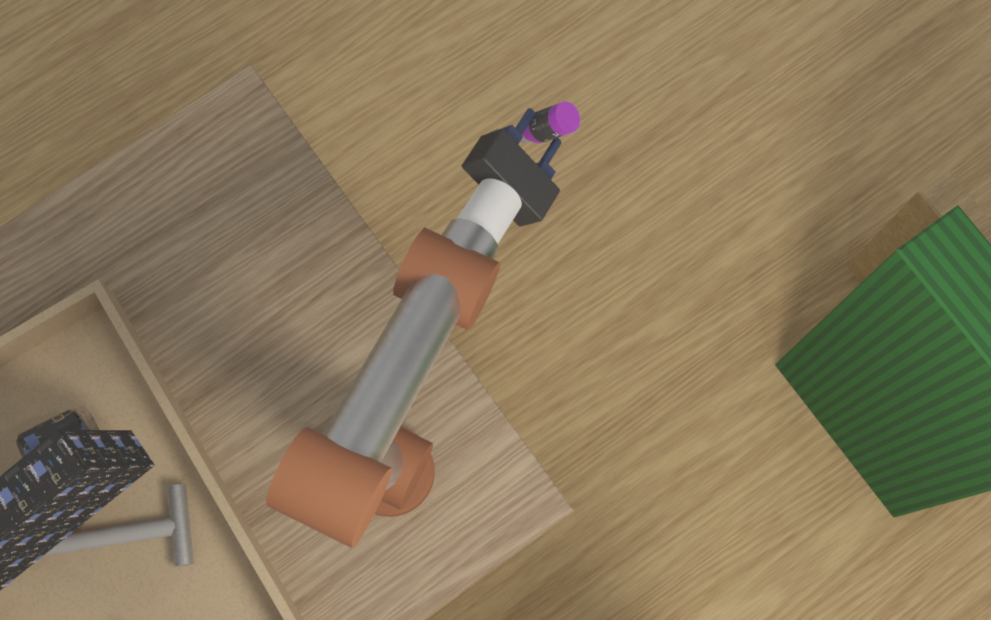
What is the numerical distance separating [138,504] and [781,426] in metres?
1.218

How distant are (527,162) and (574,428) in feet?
2.894

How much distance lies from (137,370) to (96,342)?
0.240 ft

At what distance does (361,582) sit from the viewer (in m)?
1.880

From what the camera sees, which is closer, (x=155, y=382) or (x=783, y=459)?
(x=155, y=382)

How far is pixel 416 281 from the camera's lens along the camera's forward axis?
165.7 centimetres

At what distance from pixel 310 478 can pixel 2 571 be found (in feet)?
1.903

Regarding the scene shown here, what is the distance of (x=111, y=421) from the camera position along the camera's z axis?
1929 mm

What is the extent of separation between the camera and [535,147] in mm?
2668

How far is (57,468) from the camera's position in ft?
5.320

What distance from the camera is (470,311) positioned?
1.656m

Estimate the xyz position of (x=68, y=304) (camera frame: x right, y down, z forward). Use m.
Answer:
(-0.596, -0.007, 1.894)

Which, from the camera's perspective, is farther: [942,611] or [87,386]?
[942,611]

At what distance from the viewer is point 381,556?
188.8 centimetres

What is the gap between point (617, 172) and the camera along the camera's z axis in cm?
265.6

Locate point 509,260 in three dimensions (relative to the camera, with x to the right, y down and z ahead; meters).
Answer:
(0.026, -0.095, 2.616)

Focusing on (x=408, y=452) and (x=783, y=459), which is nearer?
(x=408, y=452)

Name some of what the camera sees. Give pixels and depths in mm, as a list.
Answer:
- hammer [142, 531]: 1869 mm
